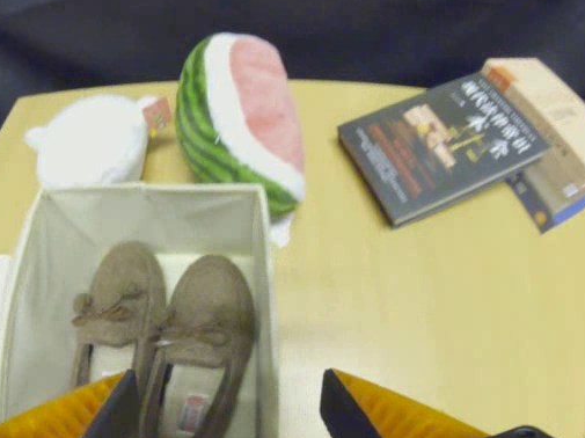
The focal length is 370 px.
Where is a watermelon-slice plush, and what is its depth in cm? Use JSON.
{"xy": [239, 136], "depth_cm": 38.1}
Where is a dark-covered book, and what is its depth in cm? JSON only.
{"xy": [445, 141], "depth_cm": 44.1}
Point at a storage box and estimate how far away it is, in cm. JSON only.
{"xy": [198, 219], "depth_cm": 34.3}
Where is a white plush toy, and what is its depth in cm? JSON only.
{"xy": [89, 144], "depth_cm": 40.6}
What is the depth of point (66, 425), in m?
0.089
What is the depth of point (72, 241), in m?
0.355
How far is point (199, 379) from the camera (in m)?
0.346
